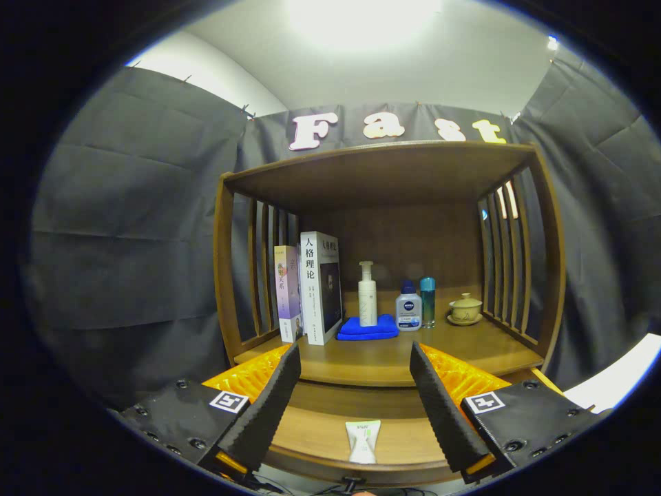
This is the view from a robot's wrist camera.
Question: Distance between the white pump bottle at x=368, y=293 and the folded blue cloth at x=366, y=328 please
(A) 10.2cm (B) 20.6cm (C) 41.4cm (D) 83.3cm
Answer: (A) 10.2cm

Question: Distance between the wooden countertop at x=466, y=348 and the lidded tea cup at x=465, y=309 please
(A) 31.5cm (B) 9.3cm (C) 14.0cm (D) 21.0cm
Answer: (C) 14.0cm

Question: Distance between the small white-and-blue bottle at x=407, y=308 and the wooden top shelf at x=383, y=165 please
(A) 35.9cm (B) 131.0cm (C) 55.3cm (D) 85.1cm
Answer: (A) 35.9cm

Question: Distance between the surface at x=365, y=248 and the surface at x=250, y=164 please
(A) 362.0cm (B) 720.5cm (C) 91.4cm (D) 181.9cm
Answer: (C) 91.4cm

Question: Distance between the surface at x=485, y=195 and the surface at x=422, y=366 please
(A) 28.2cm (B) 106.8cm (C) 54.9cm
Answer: (C) 54.9cm

